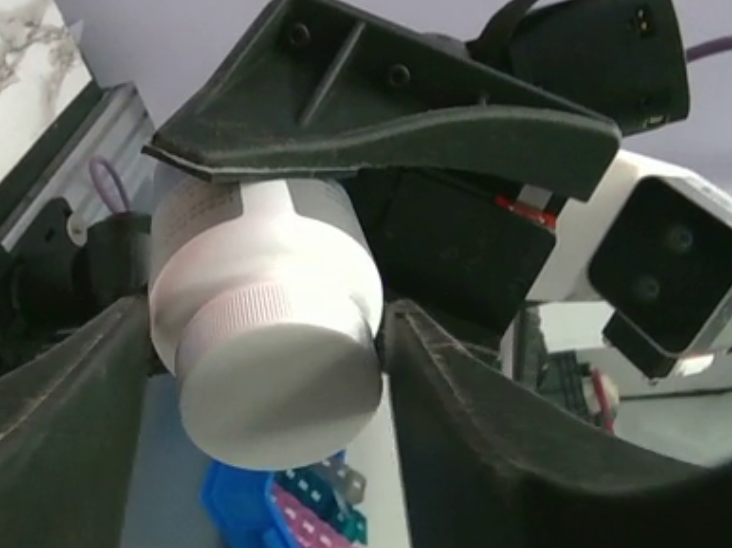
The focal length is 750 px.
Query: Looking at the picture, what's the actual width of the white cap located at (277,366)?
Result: 3.6 centimeters.
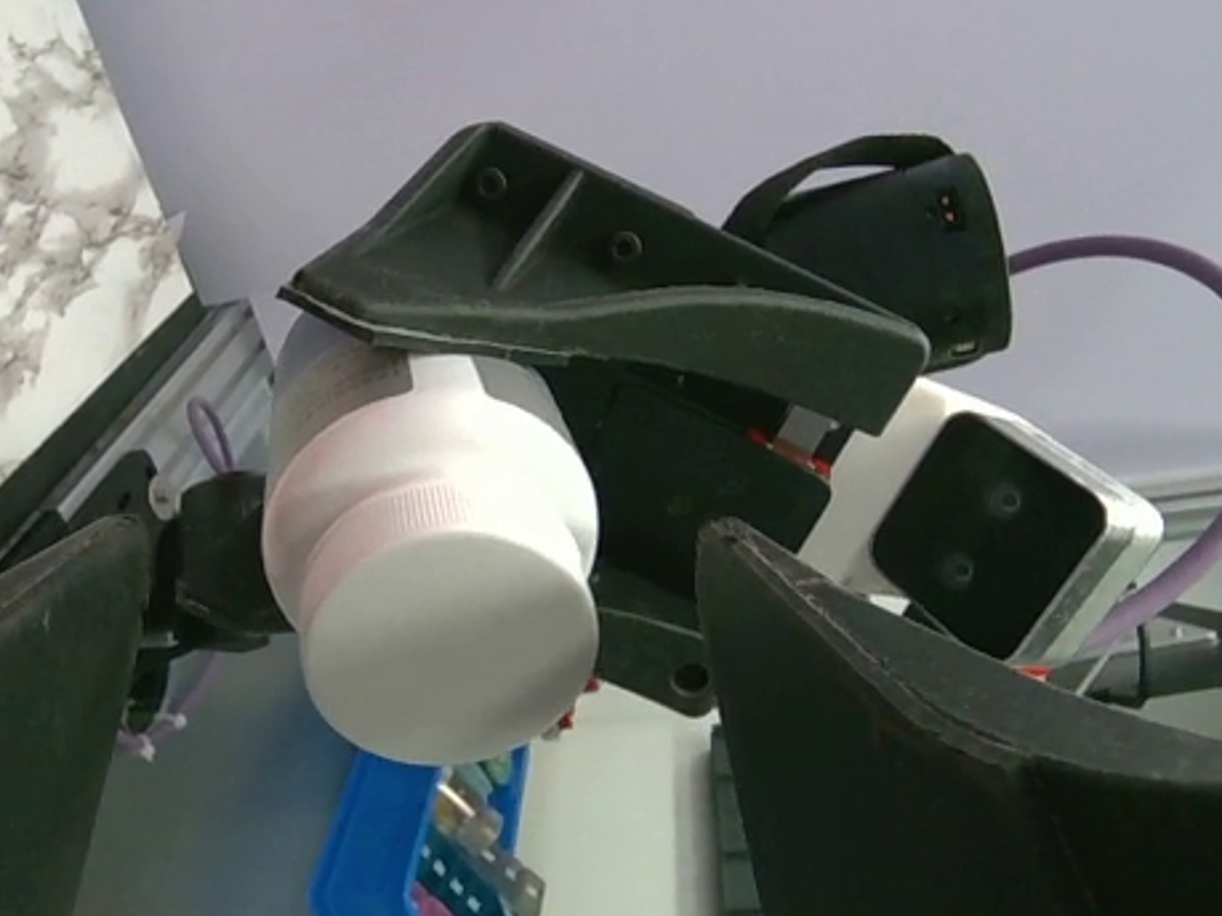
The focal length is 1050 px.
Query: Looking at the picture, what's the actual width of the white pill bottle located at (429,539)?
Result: 4.8 centimeters.
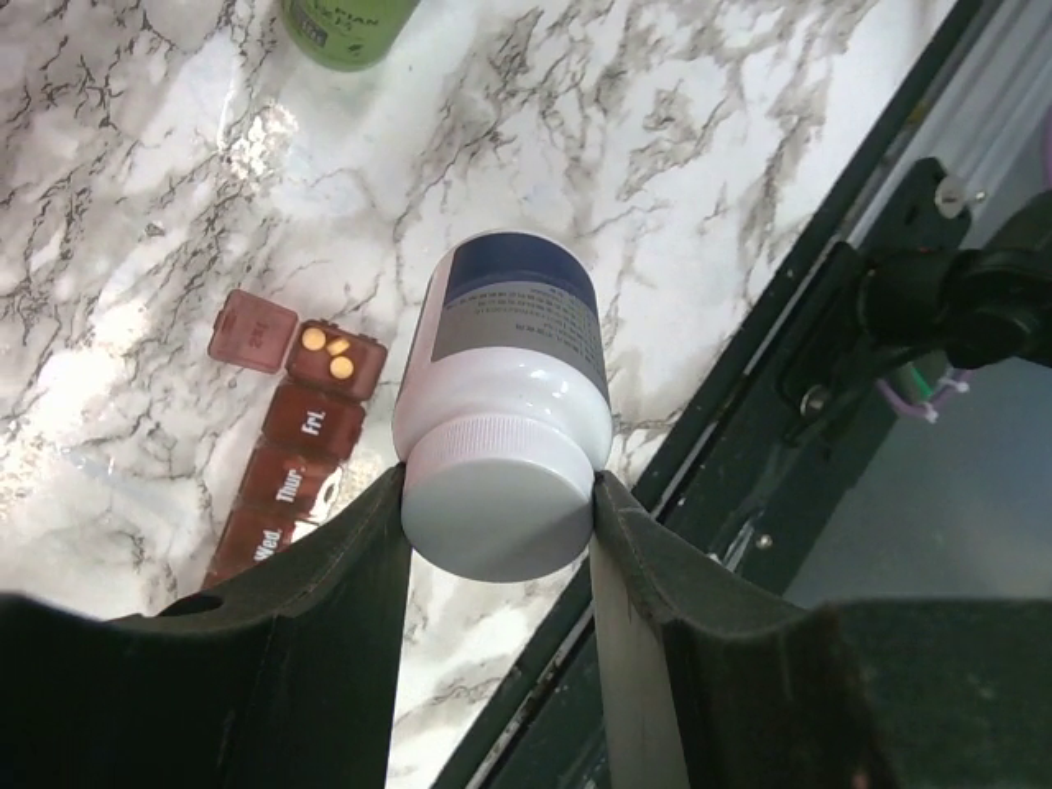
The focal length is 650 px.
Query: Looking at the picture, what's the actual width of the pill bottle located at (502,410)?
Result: 4.7 centimeters.
